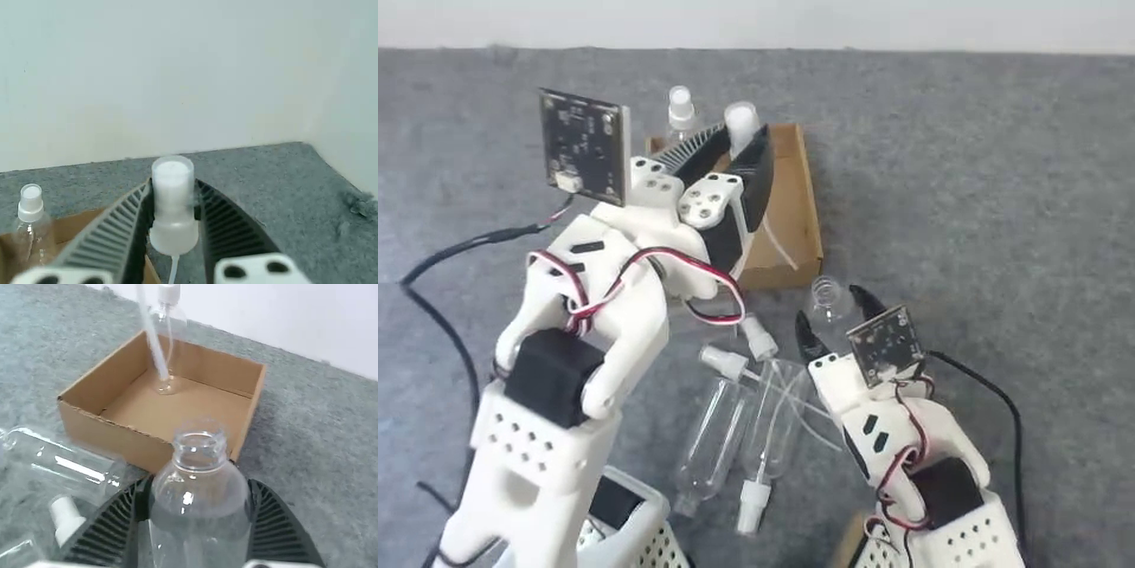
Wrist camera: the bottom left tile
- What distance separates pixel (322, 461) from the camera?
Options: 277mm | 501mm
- 277mm
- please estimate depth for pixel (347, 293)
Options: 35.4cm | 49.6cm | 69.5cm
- 35.4cm
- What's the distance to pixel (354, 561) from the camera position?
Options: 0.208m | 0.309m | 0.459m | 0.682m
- 0.208m
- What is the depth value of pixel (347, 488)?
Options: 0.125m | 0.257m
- 0.257m
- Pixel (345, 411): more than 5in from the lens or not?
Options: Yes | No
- Yes
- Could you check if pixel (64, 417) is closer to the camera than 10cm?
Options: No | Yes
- No
